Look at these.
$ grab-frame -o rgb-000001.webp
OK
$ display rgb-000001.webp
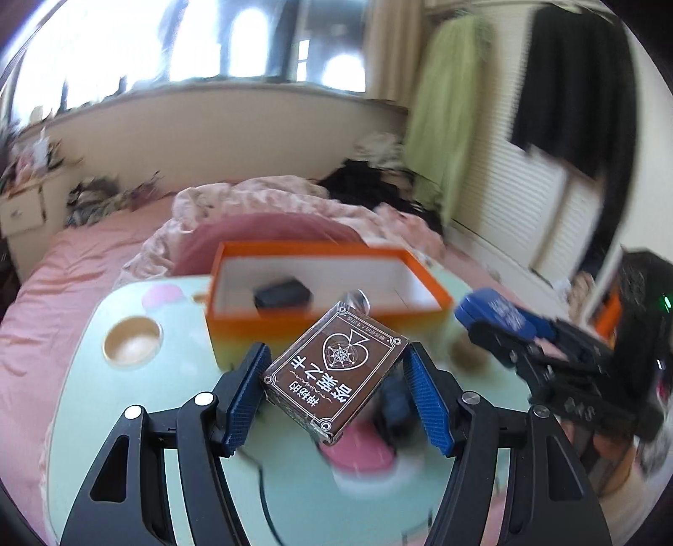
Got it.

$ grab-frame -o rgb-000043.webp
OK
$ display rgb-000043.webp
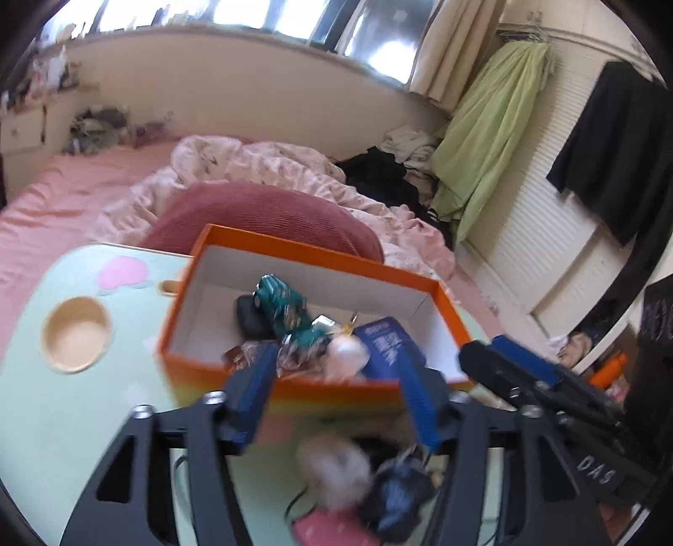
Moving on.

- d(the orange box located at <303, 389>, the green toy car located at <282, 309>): 6.9 cm
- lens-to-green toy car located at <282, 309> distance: 18.1 cm
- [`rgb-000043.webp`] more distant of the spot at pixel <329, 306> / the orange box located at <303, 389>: The spot at pixel <329, 306>
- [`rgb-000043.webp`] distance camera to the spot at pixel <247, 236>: 20.3 cm
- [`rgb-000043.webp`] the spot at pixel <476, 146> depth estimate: 86.2 cm
